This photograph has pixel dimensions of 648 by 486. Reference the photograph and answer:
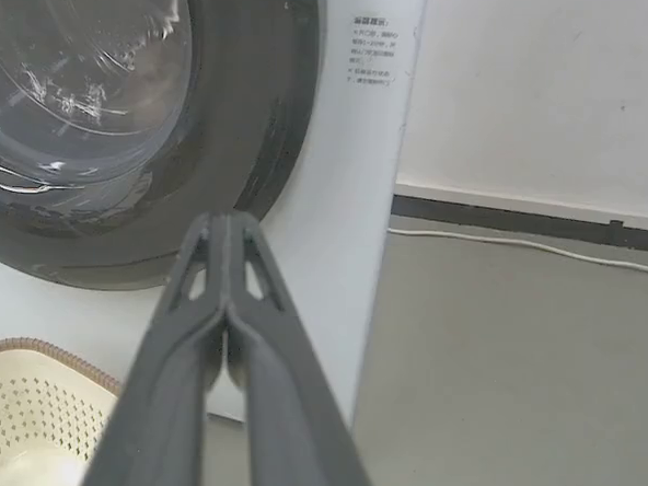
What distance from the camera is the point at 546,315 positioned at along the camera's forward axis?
2.929 ft

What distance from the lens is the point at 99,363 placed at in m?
0.631

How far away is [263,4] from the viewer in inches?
12.53

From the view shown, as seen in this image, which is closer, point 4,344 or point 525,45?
point 4,344

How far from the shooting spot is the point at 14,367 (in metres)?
0.542

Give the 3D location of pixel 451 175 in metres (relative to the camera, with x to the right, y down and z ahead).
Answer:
(0.225, -0.123, 1.024)

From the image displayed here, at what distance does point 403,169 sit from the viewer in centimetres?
103.4

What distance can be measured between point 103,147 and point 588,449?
2.146ft

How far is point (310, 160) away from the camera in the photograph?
1.393 feet

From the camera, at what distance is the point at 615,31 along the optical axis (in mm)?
850

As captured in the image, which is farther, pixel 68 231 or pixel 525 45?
pixel 525 45

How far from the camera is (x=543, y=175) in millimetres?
996

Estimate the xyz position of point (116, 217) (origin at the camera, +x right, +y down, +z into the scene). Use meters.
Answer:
(-0.175, -0.021, 0.434)

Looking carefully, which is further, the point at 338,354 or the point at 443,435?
the point at 443,435

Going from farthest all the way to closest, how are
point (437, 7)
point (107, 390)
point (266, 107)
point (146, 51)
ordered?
point (437, 7) > point (107, 390) > point (146, 51) > point (266, 107)

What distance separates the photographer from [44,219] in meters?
0.459

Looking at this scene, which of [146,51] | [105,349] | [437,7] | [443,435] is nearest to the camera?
[146,51]

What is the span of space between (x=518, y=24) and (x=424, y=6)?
589mm

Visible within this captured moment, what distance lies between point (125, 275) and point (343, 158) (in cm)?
21.9

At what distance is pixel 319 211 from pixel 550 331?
55.4 centimetres

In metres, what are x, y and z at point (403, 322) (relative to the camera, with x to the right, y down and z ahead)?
(0.114, 0.117, 0.854)

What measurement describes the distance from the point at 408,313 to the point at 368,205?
18.22 inches

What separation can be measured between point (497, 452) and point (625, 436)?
16.3 cm
